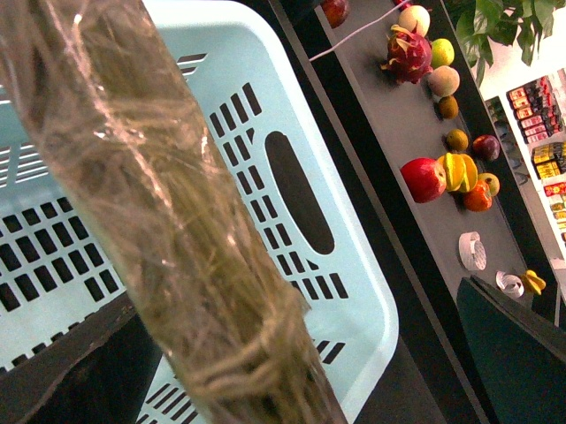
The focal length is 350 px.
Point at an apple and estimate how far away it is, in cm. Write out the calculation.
Location: (423, 174)
Edge pixels: (416, 159), (435, 198)
Size in pixels = sqrt((435 - 416)^2 + (198 - 159)^2) = 43 px
Physical size: about 9.3 cm
Distance from the camera = focal length * physical size / size in pixels = 350 * 9.3 / 43 = 75.7 cm
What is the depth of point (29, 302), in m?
0.283
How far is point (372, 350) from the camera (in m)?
0.273
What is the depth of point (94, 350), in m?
0.066
